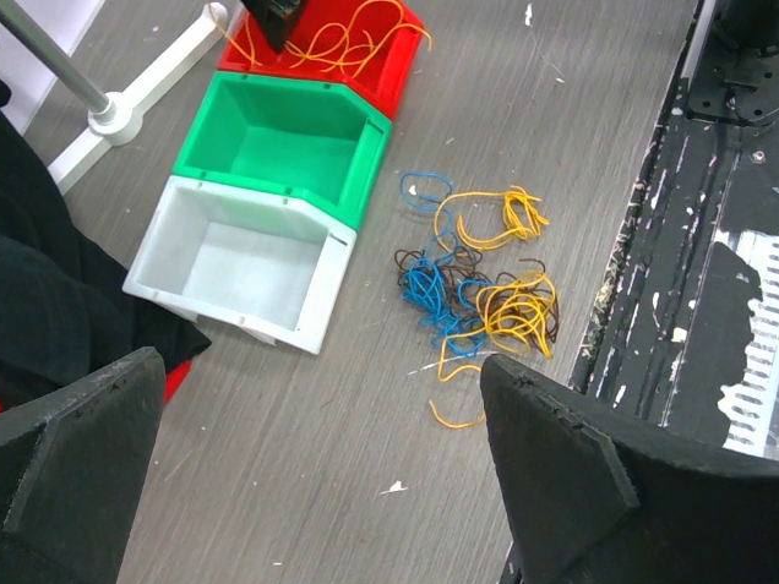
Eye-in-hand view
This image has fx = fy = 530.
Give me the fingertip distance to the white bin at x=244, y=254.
The gap is 41.2 cm.

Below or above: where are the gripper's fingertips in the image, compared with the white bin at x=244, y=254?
The gripper's fingertips appear below the white bin at x=244, y=254 in the image.

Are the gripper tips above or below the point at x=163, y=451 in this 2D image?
The gripper tips appear above the point at x=163, y=451 in the 2D image.

